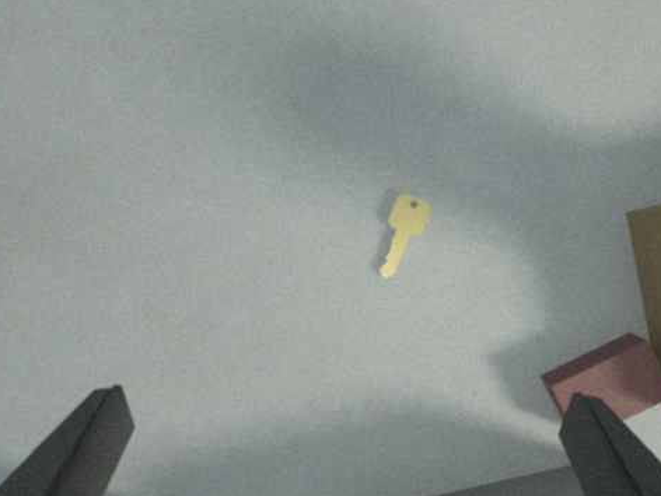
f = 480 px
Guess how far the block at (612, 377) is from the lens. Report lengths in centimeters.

Approximately 23.2 centimeters.

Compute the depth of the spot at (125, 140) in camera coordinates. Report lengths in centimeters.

It's 25.3 centimeters away.

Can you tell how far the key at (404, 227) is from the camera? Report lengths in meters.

It's roughly 0.245 meters from the lens.

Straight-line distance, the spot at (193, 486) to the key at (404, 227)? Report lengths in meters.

0.184 meters

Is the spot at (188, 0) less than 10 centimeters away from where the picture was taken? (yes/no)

no

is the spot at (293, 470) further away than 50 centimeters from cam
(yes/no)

no

